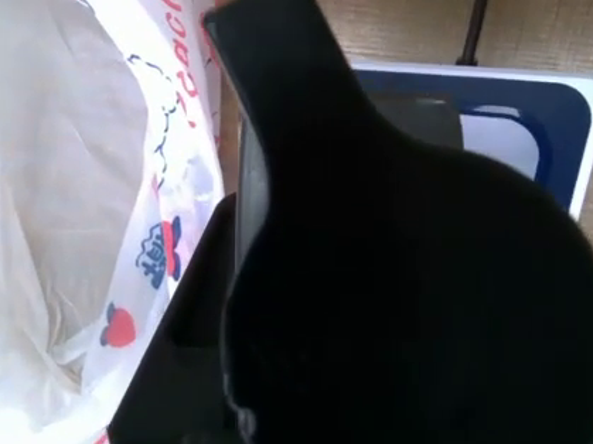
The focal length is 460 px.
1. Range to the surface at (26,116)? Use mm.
The distance from the camera to the surface at (26,116) is 305 millimeters.
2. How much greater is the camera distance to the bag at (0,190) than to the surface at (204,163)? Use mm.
The distance from the camera to the bag at (0,190) minus the distance to the surface at (204,163) comes out to 103 millimeters.
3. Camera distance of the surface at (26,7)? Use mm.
From where the picture was taken, the surface at (26,7) is about 286 millimeters away.
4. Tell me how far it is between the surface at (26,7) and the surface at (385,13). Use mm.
The vector from the surface at (26,7) to the surface at (385,13) has a length of 226 millimeters.
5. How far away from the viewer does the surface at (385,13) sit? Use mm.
In this image, the depth of the surface at (385,13) is roughly 215 millimeters.
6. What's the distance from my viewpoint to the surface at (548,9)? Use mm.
The camera is separated from the surface at (548,9) by 190 millimeters.
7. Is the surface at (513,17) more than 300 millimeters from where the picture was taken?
No.
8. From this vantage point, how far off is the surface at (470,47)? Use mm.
The surface at (470,47) appears at a camera distance of 200 millimeters.
